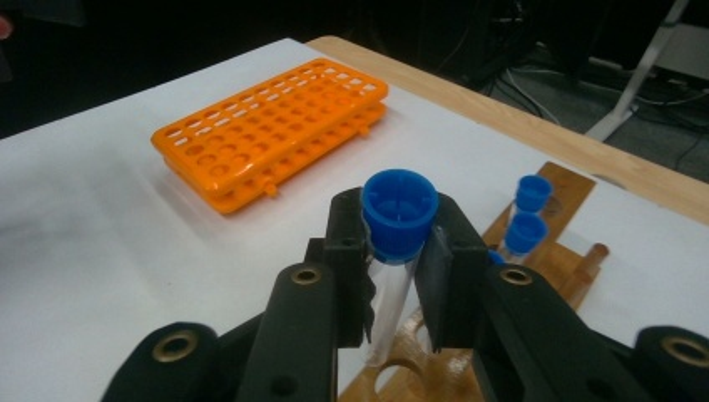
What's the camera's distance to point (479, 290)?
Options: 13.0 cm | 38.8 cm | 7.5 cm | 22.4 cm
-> 7.5 cm
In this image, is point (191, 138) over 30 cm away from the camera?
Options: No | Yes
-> Yes
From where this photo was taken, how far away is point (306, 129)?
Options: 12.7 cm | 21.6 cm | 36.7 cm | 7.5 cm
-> 36.7 cm
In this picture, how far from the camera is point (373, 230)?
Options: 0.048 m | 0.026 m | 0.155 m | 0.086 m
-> 0.086 m
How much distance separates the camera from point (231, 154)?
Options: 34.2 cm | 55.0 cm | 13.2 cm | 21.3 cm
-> 34.2 cm
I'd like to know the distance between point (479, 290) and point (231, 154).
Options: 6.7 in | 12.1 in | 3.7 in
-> 12.1 in
